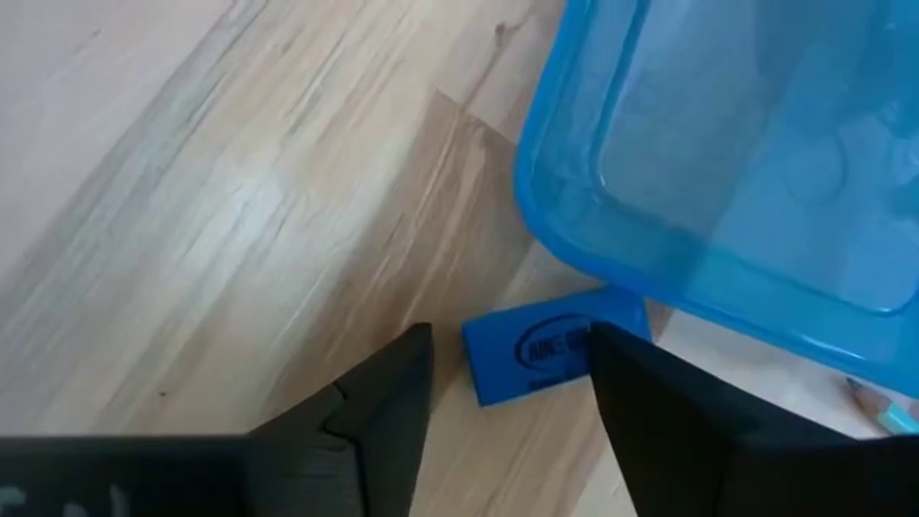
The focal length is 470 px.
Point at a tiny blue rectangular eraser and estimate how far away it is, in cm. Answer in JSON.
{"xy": [553, 345], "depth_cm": 10.7}
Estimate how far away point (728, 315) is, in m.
0.120
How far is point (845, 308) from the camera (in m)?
0.130
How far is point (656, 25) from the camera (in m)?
0.121
